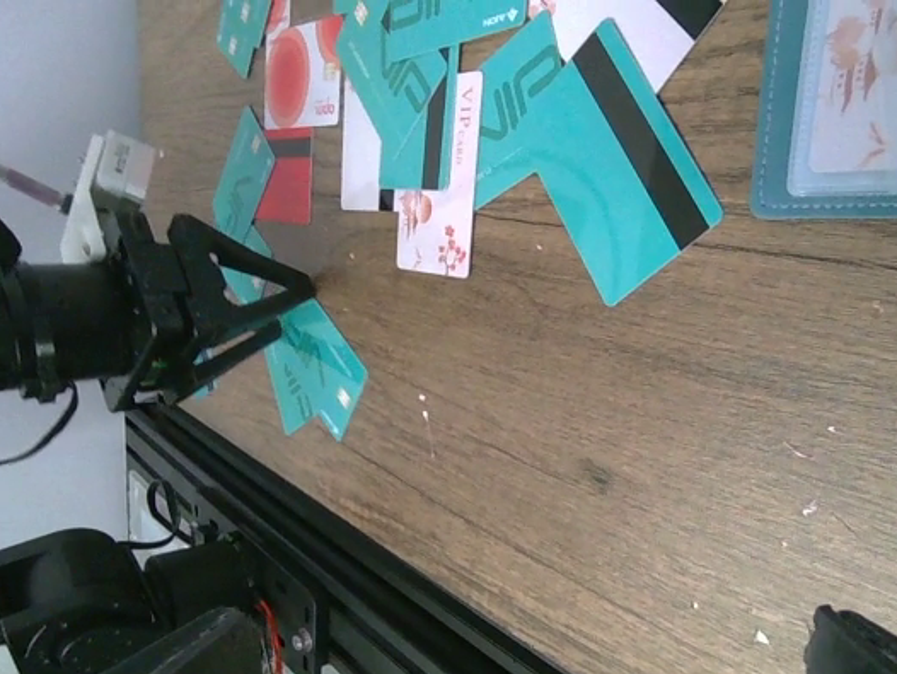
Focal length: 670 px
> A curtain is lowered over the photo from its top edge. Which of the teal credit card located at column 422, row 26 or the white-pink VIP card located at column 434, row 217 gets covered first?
the teal credit card
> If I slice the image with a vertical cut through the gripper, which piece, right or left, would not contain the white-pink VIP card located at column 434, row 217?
right
